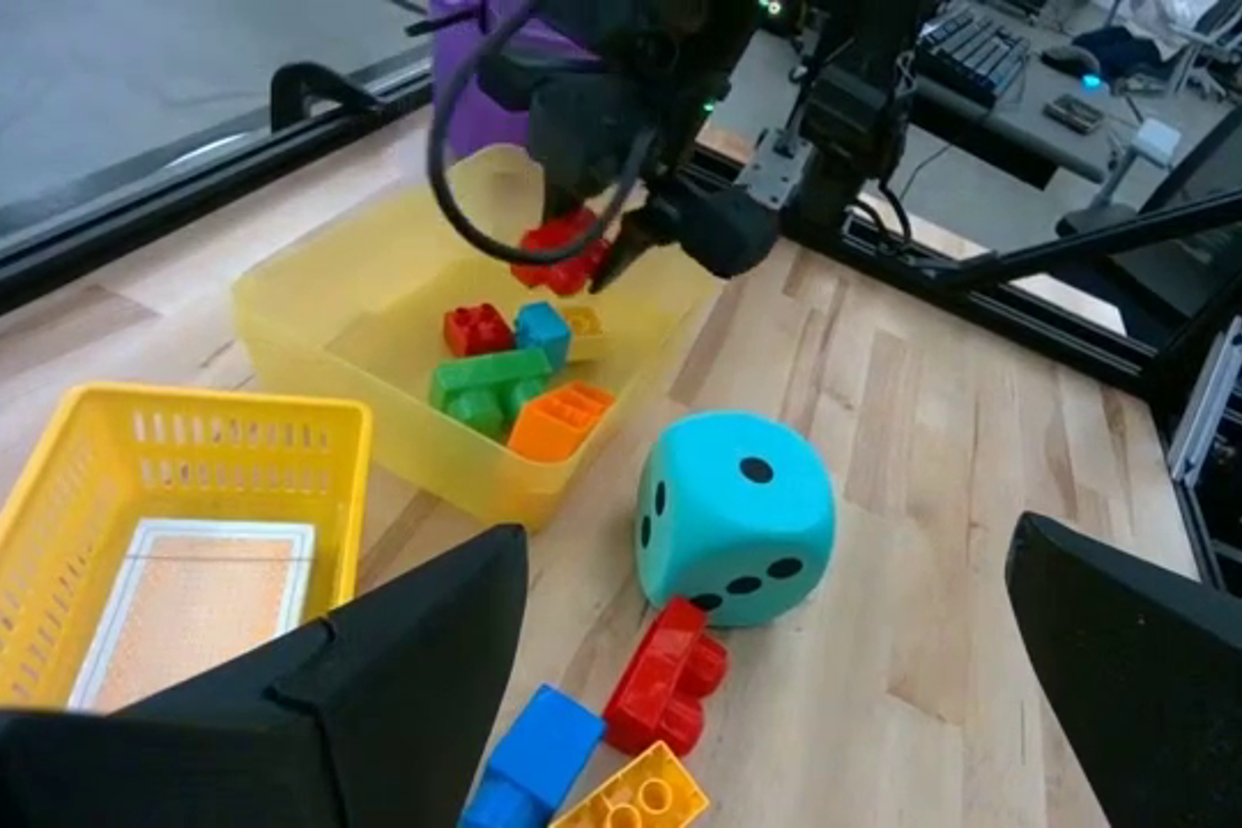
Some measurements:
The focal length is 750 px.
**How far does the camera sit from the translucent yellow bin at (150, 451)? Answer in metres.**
0.317 m

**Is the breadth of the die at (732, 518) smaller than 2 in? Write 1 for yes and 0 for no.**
0

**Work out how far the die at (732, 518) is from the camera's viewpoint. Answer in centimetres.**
32.7 cm

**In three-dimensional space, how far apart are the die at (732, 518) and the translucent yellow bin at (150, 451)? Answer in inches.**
9.9 in

